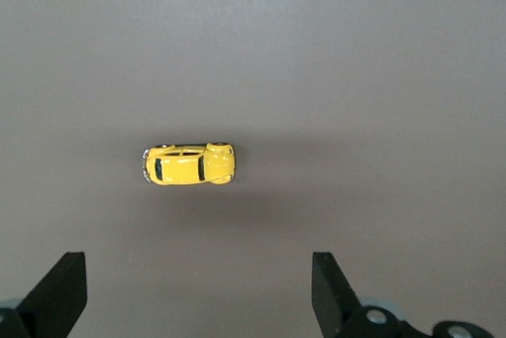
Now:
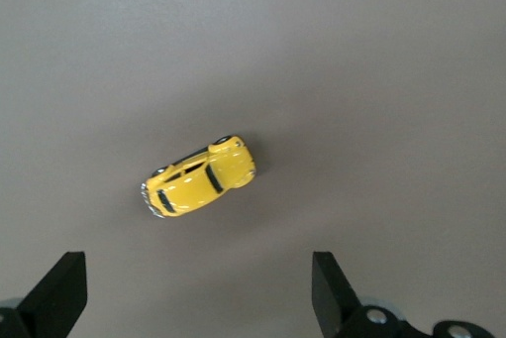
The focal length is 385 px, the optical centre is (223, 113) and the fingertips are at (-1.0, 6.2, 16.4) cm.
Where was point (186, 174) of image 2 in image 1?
[183, 156]
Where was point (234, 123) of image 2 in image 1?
[232, 135]
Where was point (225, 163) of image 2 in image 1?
[213, 161]
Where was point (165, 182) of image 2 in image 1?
[165, 155]
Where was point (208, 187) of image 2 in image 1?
[194, 173]
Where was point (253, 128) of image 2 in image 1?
[245, 145]
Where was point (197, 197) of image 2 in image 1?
[182, 177]
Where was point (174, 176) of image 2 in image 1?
[173, 154]
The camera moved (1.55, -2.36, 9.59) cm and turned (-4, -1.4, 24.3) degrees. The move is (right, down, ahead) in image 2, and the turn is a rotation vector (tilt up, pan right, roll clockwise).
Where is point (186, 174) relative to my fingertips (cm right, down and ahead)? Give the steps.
In image 1: (183, 156)
Lens distortion: small
Without the rotation = (183, 156) rotated by (4, 1.4, -24.3) degrees = (208, 140)
Shift in y = 140 − 174 = -34 px
Pixels from centre = 140 − 113 = 27 px
Depth = (focal length × move down − pixels from centre × move ahead) ÷ shift = (385 × (-2.36) − 27 × 9.59) ÷ (-34) = (-908.6 − 258.93) ÷ (-34) = -1167.53 ÷ (-34) = 34.3 cm
Right of the camera = (x − centre x) × depth ÷ focal length = (186 − 223) × 34.3 ÷ 385 = -3.3 cm
Down from the camera = (y − centre y) × depth ÷ focal length = (174 − 113) × 34.3 ÷ 385 = 5.4 cm
Offset = (right, down, depth) − fingertips = (-3.3, 5.4, 34.3) − (-1.0, 6.2, 16.4) = (-2.3, -0.8, 17.9) cm
Between the fingers? no
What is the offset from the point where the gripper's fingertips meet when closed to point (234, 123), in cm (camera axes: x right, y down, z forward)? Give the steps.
In image 1: (232, 135)
Lens distortion: small
Without the rotation = (232, 135) rotated by (4, 1.4, -24.3) degrees = (244, 101)
Shift in y = 101 − 123 = -22 px
Pixels from centre = 101 − 113 = -12 px
Depth = (focal length × move down − pixels from centre × move ahead) ÷ shift = (385 × (-2.36) − (-12) × 9.59) ÷ (-22) = (-908.6 − (-115.08)) ÷ (-22) = -793.52 ÷ (-22) = 36.1 cm
Right of the camera = (x − centre x) × depth ÷ focal length = (234 − 223) × 36.1 ÷ 385 = 1.0 cm
Down from the camera = (y − centre y) × depth ÷ focal length = (123 − 113) × 36.1 ÷ 385 = 0.9 cm
Offset = (right, down, depth) − fingertips = (1.0, 0.9, 36.1) − (-1.0, 6.2, 16.4) = (2.0, -5.3, 19.7) cm
Between the fingers? no
